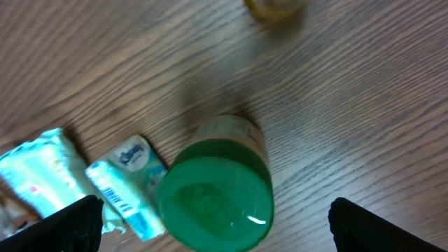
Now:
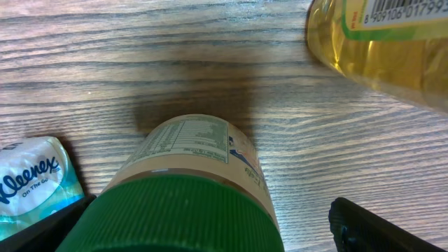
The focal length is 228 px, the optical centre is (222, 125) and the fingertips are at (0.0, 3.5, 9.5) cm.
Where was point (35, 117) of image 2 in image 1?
[123, 128]
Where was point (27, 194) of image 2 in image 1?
[134, 161]
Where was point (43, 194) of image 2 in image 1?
[142, 162]
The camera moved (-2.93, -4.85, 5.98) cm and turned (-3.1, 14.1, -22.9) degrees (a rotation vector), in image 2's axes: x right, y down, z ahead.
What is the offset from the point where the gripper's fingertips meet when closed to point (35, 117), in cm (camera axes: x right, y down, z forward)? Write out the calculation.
In image 1: (123, 128)
Lens distortion: small
Without the rotation = (123, 128) rotated by (3.1, -14.1, 22.9) degrees = (58, 58)
Shift in y = 58 - 117 = -59 px
Pixels from centre = 58 - 125 = -67 px
Depth = (focal length · move down - pixels from centre · move ahead) / shift = (228 · (-4.85) - (-67) · 5.98) / (-59) = (-1105.8 - (-400.66)) / (-59) = -705.14 / (-59) = 12.0 cm
Right of the camera ≈ -10.0 cm
Down from the camera ≈ -0.4 cm
From the fingertips = (right, down, depth) - fingertips = (-10.0, -0.4, 12.0) - (0.0, 3.5, 9.5) = (-10.0, -3.9, 2.5) cm
Between the fingers? no
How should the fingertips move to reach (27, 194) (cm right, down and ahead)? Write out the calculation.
In image 1: (134, 161)
Lens distortion: small
Without the rotation = (134, 161) rotated by (3.1, -14.1, 22.9) degrees = (57, 99)
Shift in y = 99 - 194 = -95 px
Pixels from centre = 99 - 125 = -26 px
Depth = (focal length · move down - pixels from centre · move ahead) / shift = (228 · (-4.85) - (-26) · 5.98) / (-95) = (-1105.8 - (-155.48)) / (-95) = -950.32 / (-95) = 10.0 cm
Right of the camera = (x - centre x) · depth / focal length = (27 - 222) · 10.0 / 228 = -8.6 cm
Down from the camera = (y - centre y) · depth / focal length = (194 - 125) · 10.0 / 228 = 3.0 cm
From the fingertips = (right, down, depth) - fingertips = (-8.6, 3.0, 10.0) - (0.0, 3.5, 9.5) = (-8.6, -0.5, 0.5) cm
Between the fingers? no
